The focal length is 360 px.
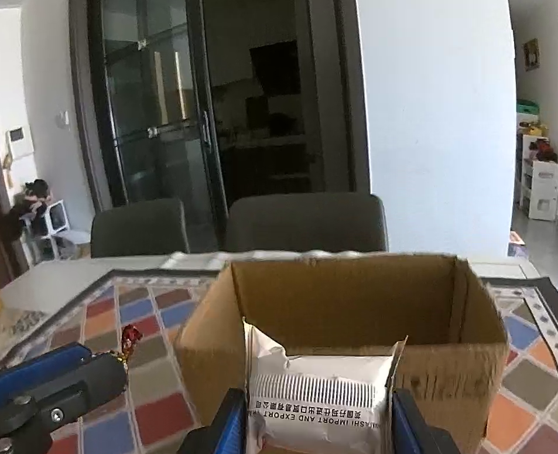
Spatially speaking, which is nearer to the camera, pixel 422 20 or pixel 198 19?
pixel 422 20

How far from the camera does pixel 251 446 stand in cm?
9.5

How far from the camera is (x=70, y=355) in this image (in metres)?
0.14

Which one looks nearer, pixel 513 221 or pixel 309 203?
pixel 309 203

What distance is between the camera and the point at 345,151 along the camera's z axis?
154.7 centimetres

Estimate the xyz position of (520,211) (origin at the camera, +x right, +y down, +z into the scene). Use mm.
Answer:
(2451, -276, 3138)

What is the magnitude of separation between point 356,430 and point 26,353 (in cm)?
68.1

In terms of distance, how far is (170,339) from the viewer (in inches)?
20.26

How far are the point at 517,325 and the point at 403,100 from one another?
1.07 m

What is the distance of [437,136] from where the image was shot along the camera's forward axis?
1279 millimetres

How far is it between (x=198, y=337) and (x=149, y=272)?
0.58 metres

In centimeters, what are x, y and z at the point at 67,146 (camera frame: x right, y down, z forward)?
(-126.7, -53.9, 188.0)

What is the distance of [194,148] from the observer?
1.78 meters

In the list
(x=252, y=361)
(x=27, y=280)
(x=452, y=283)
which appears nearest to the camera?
(x=252, y=361)

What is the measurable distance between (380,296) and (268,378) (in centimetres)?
26.1

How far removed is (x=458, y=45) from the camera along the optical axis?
1.14 meters

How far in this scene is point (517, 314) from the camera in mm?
441

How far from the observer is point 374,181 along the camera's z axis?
1413 mm

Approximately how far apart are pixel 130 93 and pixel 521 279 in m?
1.96

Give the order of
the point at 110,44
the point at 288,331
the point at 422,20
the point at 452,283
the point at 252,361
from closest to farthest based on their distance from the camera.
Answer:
the point at 252,361, the point at 452,283, the point at 288,331, the point at 422,20, the point at 110,44

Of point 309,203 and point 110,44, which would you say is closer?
point 309,203

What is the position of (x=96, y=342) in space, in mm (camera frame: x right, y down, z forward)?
(-314, 179, 533)

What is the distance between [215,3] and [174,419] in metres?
1.94
